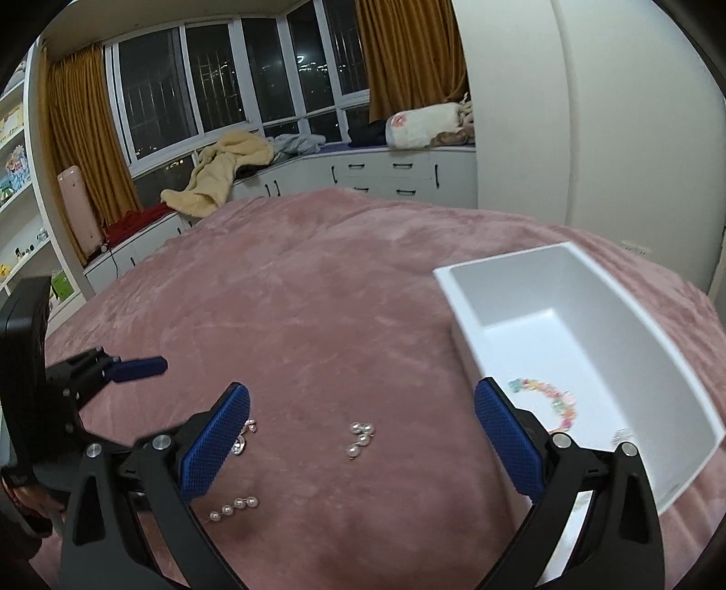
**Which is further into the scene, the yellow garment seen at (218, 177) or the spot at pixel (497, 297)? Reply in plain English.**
The yellow garment seen at (218, 177) is further.

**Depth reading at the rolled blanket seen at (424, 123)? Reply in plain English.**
48.1 in from the camera.

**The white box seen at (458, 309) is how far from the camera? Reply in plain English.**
The depth is 8.9 in.

